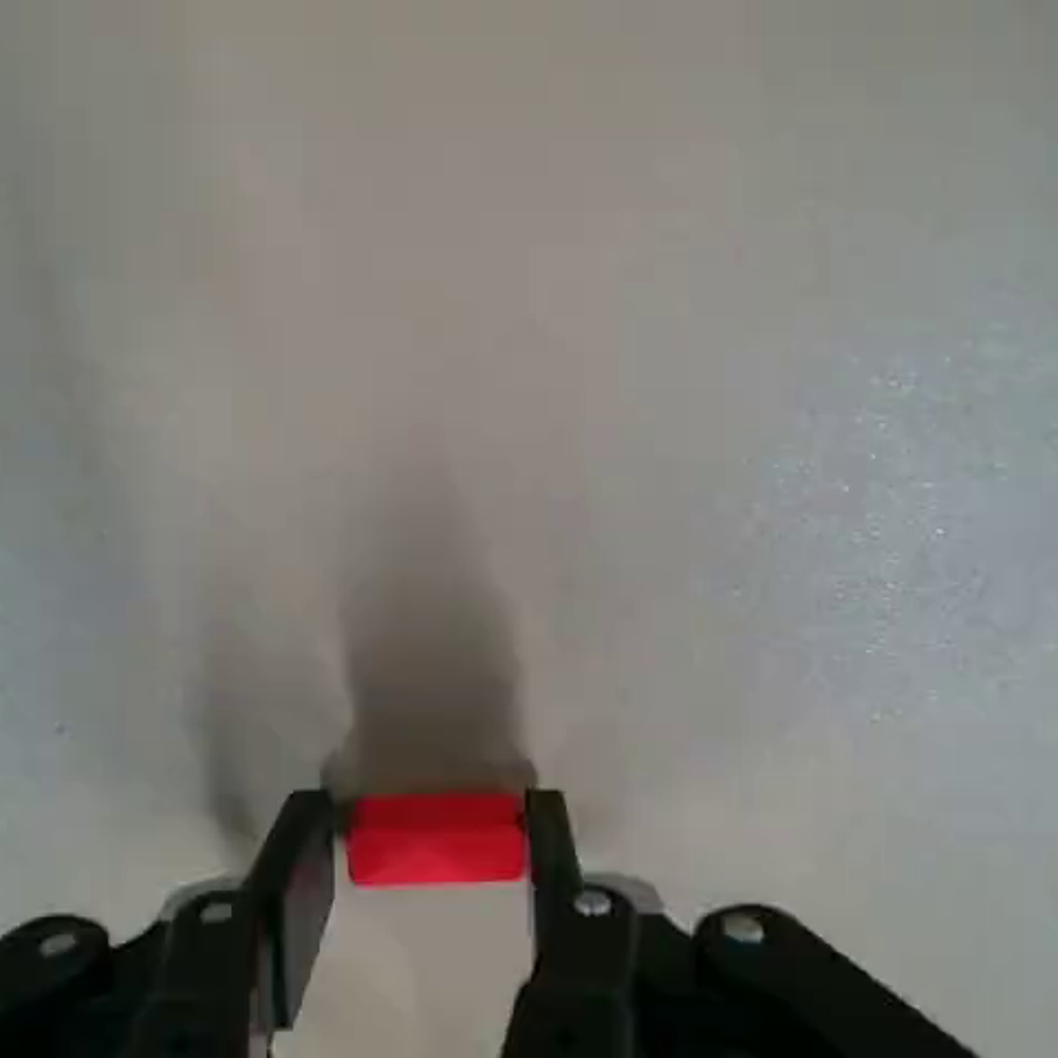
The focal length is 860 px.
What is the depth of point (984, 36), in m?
0.135
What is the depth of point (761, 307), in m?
0.143
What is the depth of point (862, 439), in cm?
14.8
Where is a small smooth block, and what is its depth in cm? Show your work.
Pixel: (435, 840)
Edge pixels: (434, 795), (438, 887)
Size in the image = √((438 - 434)² + (887 - 795)²) = 92 px
Physical size ≈ 1.6 cm
Distance = focal length · physical size / size in the image = 860 · 1.6 / 92 = 15.0 cm
